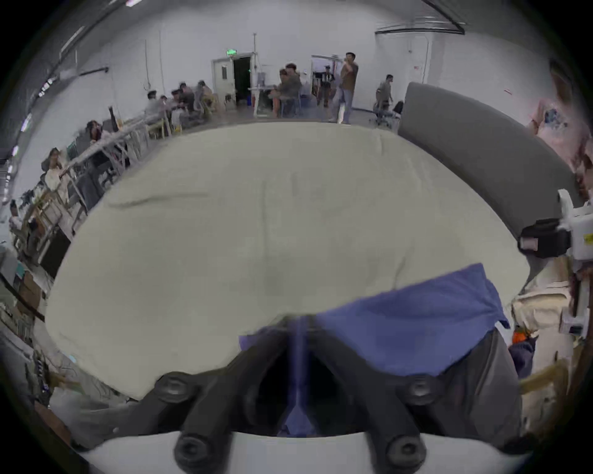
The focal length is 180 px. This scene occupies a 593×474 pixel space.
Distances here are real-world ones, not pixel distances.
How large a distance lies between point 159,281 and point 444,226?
2.424 feet

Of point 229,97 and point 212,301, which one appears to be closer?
point 212,301

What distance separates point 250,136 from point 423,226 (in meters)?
0.91

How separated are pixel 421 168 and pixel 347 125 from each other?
2.357 feet

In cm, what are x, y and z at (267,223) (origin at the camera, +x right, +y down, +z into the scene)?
(-6.6, -3.1, 38.7)

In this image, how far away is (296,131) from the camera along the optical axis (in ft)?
3.03

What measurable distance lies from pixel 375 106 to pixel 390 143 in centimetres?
442.8

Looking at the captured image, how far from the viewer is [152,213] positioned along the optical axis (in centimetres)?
40.8

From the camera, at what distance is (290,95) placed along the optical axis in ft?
10.07

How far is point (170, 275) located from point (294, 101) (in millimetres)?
4617

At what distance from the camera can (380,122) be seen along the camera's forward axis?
13.113ft

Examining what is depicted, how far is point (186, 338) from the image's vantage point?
0.21 m

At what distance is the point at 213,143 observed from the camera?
79.3cm

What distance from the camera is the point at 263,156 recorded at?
0.64 m

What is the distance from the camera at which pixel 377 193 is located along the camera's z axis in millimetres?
491

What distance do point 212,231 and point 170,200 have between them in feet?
0.78

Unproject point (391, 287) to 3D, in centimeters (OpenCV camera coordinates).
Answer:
(17.3, 9.2, 28.5)

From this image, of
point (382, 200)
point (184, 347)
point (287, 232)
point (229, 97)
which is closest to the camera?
point (184, 347)

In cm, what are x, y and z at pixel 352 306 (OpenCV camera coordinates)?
(9.1, 11.1, 26.2)

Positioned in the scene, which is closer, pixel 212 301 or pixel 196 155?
pixel 212 301

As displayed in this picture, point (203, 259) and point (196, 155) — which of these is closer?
point (203, 259)

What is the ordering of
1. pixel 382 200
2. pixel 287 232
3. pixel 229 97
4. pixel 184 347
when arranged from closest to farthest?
pixel 184 347 → pixel 287 232 → pixel 382 200 → pixel 229 97

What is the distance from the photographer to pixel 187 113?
2974 millimetres
